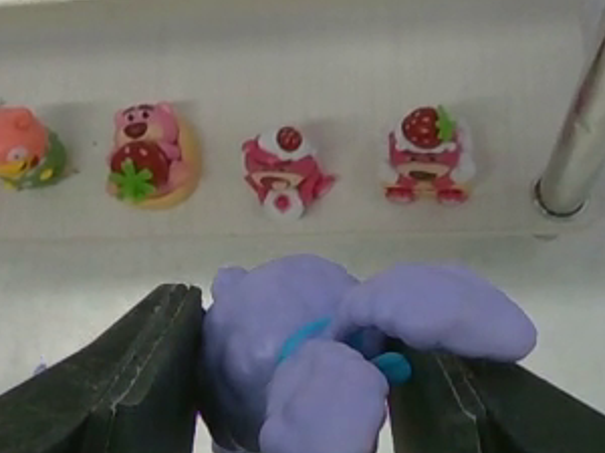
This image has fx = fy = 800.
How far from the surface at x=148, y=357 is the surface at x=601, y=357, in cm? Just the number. 42.8
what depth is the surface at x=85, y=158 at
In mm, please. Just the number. 487
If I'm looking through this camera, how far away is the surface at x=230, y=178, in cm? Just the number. 46.8
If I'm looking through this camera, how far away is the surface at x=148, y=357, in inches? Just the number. 4.0
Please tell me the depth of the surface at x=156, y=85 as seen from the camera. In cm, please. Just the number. 48.9
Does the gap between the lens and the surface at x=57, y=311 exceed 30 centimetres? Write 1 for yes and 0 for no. 1
